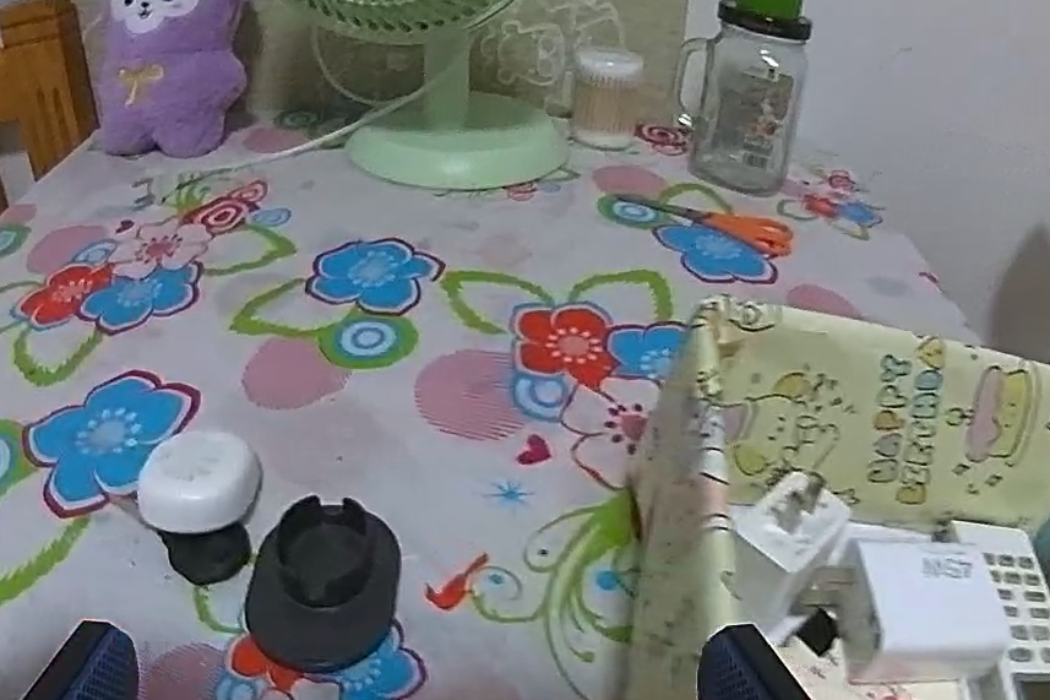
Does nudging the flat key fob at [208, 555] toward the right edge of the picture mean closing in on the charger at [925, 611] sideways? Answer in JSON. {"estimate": "yes"}
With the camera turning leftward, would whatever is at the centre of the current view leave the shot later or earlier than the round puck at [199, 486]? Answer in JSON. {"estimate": "earlier"}
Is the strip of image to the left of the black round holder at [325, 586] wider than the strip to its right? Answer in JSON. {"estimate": "no"}
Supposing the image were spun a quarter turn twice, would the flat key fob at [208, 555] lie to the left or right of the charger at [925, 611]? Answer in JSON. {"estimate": "right"}
